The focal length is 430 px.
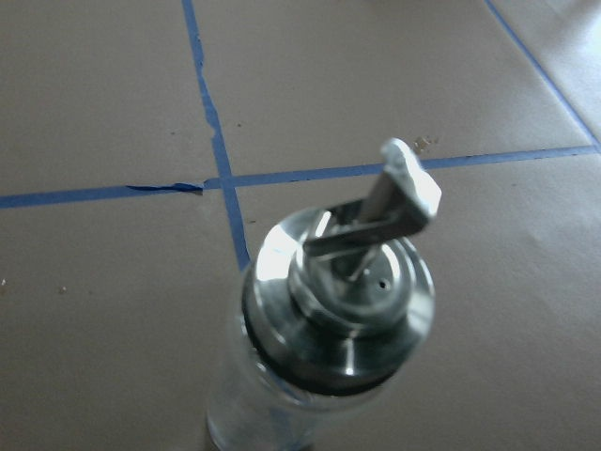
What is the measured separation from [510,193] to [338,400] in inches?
13.34

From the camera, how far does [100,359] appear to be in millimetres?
246

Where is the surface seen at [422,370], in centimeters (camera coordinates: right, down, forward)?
(7.9, 9.6, 28.6)

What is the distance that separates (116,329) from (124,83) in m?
0.21

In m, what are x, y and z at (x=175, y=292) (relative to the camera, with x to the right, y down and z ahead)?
(-0.080, 0.044, 0.276)

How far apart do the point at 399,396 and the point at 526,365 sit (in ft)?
0.33

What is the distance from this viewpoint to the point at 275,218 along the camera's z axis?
32.3 cm

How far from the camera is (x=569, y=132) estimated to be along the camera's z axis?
0.47 meters

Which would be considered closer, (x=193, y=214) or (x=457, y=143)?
(x=193, y=214)

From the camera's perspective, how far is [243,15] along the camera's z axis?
1.467ft

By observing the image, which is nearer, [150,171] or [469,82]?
[150,171]

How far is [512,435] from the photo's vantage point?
0.905 feet

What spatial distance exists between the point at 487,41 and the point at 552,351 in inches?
15.09

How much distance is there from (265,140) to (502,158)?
0.23m

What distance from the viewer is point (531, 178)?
412mm

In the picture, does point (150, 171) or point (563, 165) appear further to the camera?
point (563, 165)

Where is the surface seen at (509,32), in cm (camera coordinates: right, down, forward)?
(26.6, -24.5, 55.4)

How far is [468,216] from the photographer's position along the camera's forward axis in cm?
36.8

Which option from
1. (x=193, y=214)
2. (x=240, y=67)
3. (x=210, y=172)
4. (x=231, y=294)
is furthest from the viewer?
(x=240, y=67)

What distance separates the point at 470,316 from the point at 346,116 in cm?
20.4

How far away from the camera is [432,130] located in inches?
16.45

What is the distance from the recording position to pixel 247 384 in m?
0.14

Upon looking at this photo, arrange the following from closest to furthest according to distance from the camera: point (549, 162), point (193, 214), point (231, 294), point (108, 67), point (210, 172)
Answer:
point (231, 294) → point (193, 214) → point (210, 172) → point (108, 67) → point (549, 162)
